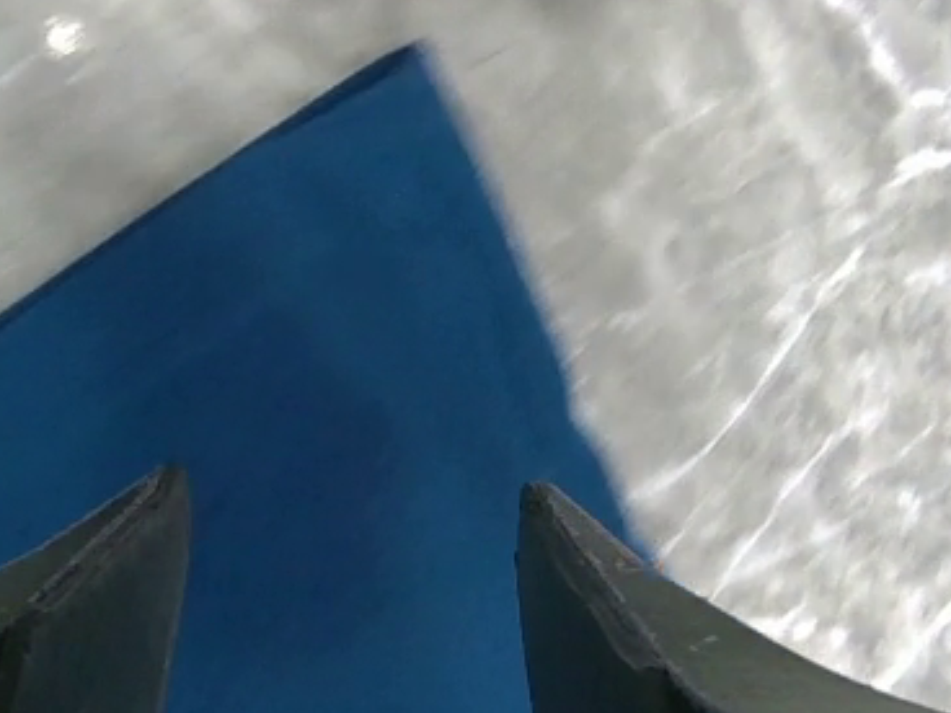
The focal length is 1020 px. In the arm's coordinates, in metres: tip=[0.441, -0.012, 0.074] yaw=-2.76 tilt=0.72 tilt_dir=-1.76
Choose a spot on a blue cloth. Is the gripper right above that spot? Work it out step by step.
Blue cloth: pixel (319, 334)
Where the gripper would land: (238, 392)
Gap right in the picture ≈ 0.016 m
Gap up in the picture ≈ 0.011 m
Picture right, in the arm's axes = (cos(yaw), sin(yaw)) = (cos(-2.76), sin(-2.76)) = (-0.928, -0.372)
Picture up, in the arm's axes = (-sin(yaw), cos(yaw)) = (0.372, -0.928)
Move = gap right × picture right + gap up × picture up = 0.016 × (-0.928, -0.372) + 0.011 × (0.372, -0.928) = (-0.011, -0.016) m
Target = tip + move = (0.441, -0.012) + (-0.011, -0.016) = (0.430, -0.028) m
Distance to move = √((-0.011)² + (-0.016)²) = 0.019 m
Lined up (within 0.02 m)? 0.019 < 0.02, so yes
